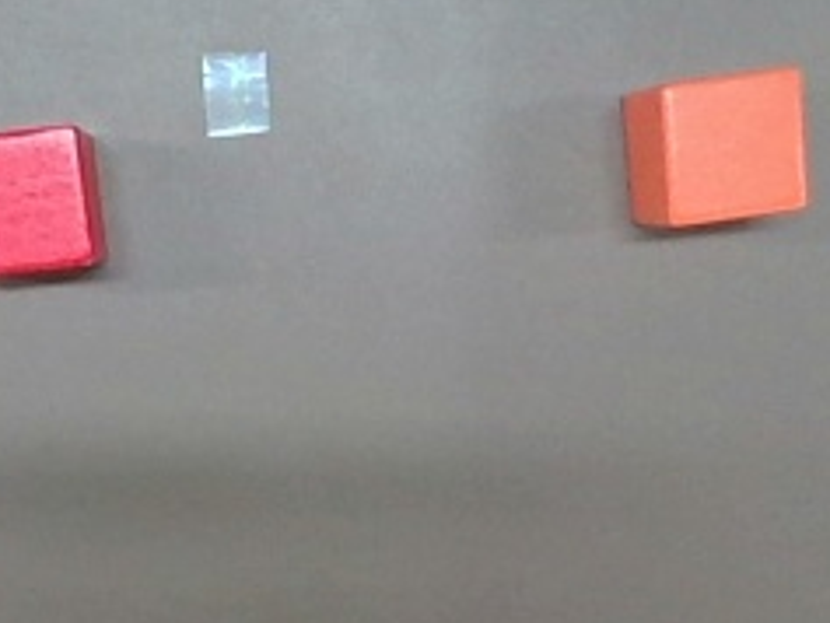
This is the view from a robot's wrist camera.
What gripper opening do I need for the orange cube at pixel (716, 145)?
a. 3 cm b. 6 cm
b. 6 cm
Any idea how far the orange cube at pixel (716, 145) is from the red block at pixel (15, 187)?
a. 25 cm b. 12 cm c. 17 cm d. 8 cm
a. 25 cm
